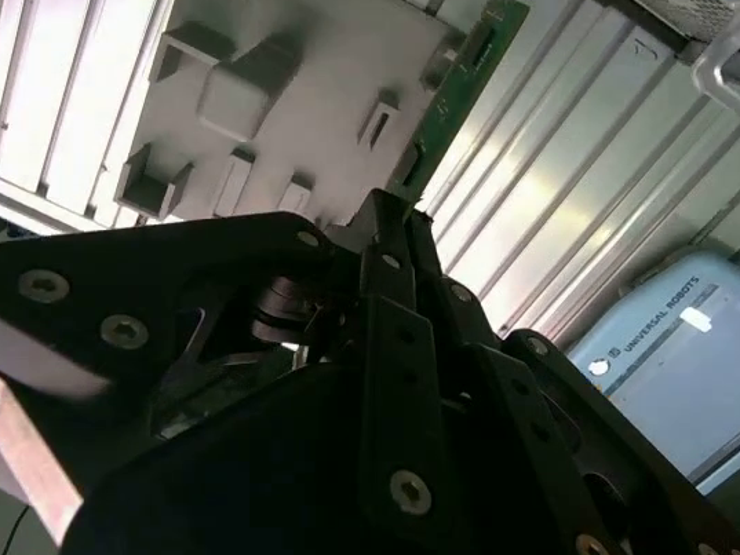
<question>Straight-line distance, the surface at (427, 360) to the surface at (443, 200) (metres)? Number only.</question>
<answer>0.348</answer>
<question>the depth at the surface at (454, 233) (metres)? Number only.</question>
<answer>0.443</answer>
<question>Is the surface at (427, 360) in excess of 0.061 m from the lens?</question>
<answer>Yes</answer>
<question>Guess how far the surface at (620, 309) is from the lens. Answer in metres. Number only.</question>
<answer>0.433</answer>
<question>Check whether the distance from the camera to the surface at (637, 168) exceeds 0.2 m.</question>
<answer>Yes</answer>
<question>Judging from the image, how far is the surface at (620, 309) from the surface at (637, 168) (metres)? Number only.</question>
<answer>0.109</answer>
